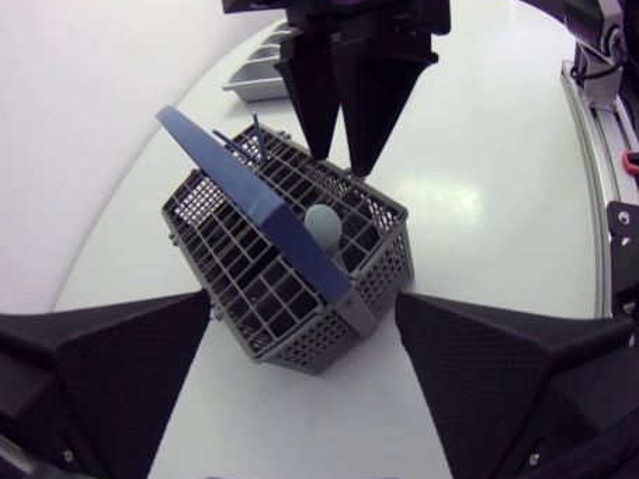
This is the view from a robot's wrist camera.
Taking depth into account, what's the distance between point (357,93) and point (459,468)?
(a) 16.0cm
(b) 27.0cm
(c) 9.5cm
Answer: a
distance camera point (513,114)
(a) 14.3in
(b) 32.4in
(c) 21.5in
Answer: a
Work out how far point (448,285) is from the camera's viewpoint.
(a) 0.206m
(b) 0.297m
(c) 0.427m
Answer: b
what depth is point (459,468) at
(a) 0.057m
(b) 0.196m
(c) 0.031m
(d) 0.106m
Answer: a
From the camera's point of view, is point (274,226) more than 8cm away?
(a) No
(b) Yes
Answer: b
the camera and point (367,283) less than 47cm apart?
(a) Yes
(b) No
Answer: a
